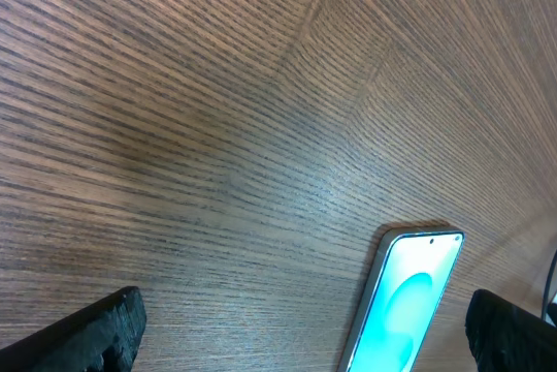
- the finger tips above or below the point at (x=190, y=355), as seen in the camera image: above
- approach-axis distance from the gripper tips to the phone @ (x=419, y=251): 7.9 centimetres
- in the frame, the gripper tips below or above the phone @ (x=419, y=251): below
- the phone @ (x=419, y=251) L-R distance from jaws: right 6.0 centimetres
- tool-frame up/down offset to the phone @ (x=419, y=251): down 4.1 centimetres
